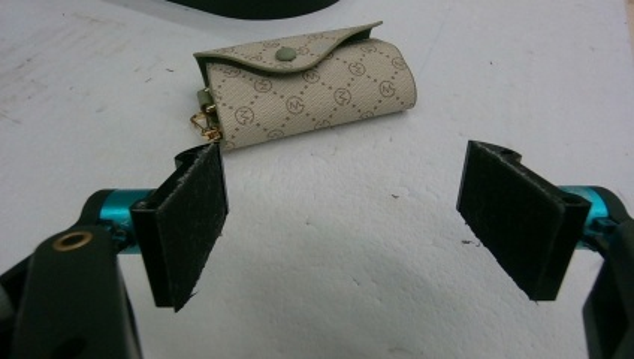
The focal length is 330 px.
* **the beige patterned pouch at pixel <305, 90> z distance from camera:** 0.156 meters
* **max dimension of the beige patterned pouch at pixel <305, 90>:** 0.107 meters
